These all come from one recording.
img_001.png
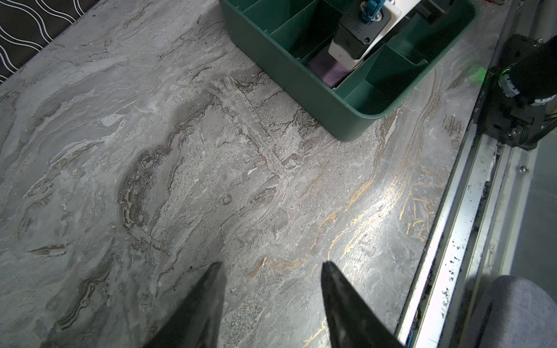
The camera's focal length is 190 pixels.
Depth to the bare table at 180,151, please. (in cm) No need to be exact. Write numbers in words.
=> thirty centimetres
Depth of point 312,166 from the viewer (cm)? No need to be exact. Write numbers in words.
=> twenty-eight centimetres
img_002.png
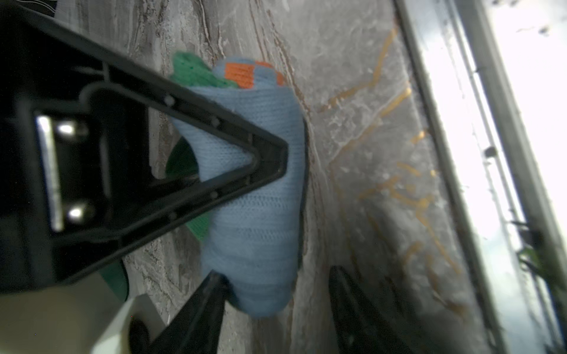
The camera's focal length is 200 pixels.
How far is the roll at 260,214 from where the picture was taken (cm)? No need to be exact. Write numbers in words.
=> eight centimetres
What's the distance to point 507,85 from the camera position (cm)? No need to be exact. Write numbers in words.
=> six centimetres
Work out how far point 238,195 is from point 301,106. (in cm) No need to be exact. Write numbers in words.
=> five centimetres
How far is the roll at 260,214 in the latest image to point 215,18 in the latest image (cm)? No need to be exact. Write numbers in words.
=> thirteen centimetres
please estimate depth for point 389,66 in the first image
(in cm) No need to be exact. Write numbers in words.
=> twenty-seven centimetres
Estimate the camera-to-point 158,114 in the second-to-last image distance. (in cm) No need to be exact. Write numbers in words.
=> thirty-two centimetres
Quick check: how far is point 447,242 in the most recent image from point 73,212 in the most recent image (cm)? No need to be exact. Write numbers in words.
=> twelve centimetres
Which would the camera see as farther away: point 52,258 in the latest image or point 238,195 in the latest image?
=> point 238,195 in the latest image
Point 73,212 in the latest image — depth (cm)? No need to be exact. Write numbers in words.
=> five centimetres
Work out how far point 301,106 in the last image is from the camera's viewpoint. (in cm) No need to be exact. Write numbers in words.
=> ten centimetres
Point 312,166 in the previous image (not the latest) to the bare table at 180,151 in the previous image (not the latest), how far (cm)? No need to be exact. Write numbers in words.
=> twenty centimetres
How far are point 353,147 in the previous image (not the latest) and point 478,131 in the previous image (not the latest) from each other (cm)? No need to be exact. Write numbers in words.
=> nineteen centimetres
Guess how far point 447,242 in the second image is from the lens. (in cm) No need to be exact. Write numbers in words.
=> seven centimetres
